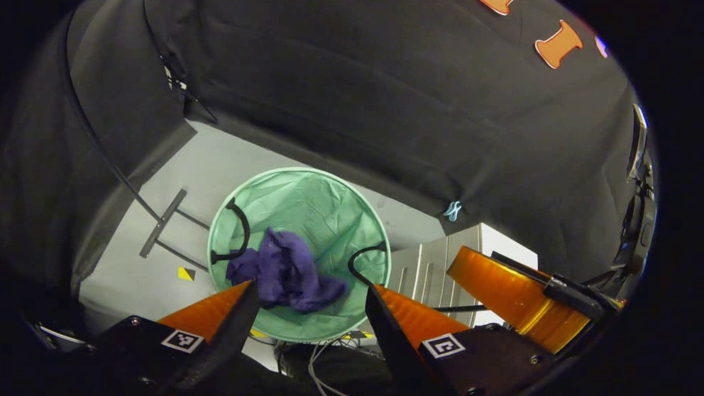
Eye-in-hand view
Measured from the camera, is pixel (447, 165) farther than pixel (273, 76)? Yes.
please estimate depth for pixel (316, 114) Approximately 0.672 m.
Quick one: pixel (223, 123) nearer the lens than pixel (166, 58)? No.
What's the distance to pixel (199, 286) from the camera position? Approximately 0.440 m.
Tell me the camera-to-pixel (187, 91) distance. Approximately 0.592 m.
